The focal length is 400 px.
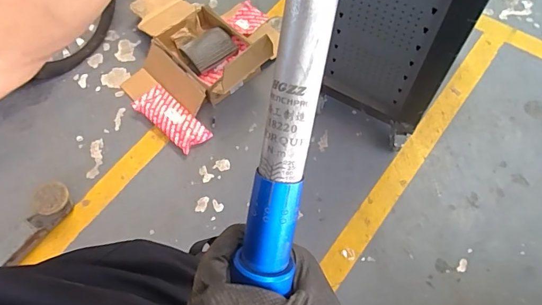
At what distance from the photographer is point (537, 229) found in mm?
1414

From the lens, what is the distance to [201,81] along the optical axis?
5.532 feet

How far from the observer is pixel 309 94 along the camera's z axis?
17.7 centimetres

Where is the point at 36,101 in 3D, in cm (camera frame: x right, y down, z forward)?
(-104.1, -22.7, 179.4)

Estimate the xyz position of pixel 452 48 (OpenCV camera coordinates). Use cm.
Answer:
(47.5, -27.2, 105.6)

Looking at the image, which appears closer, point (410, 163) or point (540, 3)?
point (410, 163)

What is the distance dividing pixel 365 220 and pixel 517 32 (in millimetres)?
1164

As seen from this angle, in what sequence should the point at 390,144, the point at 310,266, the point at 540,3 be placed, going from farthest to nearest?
the point at 540,3, the point at 390,144, the point at 310,266

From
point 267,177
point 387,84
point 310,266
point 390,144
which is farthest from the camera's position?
point 390,144

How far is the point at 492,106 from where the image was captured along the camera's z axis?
5.450ft

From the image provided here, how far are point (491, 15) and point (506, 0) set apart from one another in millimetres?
120

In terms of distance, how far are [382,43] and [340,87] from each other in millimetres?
305

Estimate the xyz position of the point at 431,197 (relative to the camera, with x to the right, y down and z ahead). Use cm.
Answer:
(60.0, 16.9, 149.3)

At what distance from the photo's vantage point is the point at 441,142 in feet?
5.252

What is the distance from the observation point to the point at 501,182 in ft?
4.953

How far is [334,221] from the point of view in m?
1.484

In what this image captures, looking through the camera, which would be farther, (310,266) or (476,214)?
(476,214)

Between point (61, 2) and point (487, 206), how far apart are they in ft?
5.143

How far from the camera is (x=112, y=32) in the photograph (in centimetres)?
194.5

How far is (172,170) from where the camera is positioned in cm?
162.2

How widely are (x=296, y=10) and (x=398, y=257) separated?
1.381m

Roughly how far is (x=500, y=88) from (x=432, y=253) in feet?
2.638

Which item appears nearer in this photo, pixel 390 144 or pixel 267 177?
pixel 267 177
